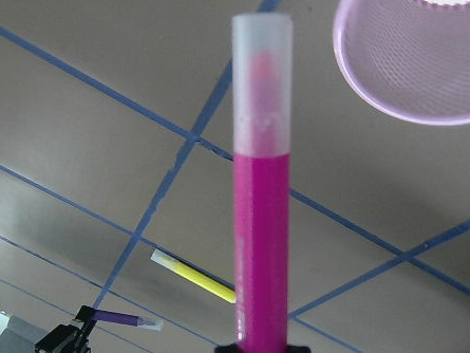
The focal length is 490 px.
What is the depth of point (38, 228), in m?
0.731
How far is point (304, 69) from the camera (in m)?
0.349
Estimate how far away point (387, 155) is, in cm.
38.7
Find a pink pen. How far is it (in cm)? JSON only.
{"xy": [262, 35], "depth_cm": 11.7}
